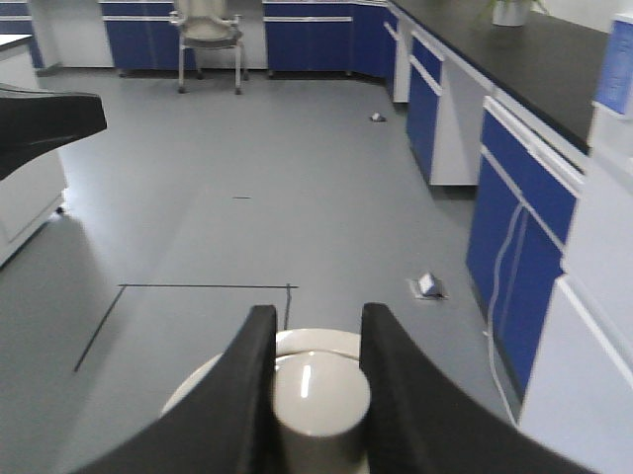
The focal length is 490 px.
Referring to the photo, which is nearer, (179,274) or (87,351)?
(87,351)

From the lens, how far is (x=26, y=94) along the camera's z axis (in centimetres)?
26.3

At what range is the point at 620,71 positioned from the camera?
0.583m

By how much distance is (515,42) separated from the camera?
185.5 centimetres

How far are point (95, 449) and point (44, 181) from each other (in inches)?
53.01

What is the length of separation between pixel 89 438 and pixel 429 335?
0.996 meters

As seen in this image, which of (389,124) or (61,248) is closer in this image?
(61,248)

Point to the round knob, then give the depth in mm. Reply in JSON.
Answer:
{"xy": [318, 394], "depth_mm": 95}

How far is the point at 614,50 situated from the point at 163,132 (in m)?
3.128

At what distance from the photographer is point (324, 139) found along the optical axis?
10.521ft

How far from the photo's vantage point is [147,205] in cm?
238.3

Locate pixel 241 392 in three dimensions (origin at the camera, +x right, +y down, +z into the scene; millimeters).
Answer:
(-12, 29, 82)

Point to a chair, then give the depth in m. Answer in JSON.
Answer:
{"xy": [210, 29], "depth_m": 4.025}

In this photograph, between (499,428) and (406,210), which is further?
(406,210)

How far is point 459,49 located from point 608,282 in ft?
4.335

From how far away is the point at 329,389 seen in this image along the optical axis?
3.80 inches

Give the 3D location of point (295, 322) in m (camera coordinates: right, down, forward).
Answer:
(-0.062, 0.336, 1.615)

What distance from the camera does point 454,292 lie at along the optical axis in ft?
5.759

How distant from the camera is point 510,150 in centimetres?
129.0
